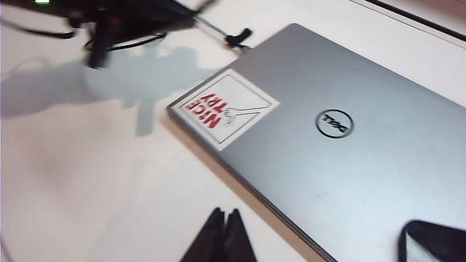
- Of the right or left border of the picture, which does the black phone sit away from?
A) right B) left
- B
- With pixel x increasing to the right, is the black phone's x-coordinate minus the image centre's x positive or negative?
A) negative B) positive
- B
